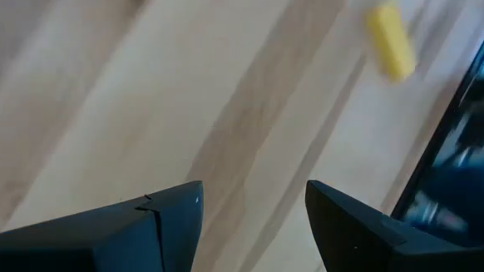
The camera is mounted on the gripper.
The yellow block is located 23 centimeters from the end effector's fingertips.
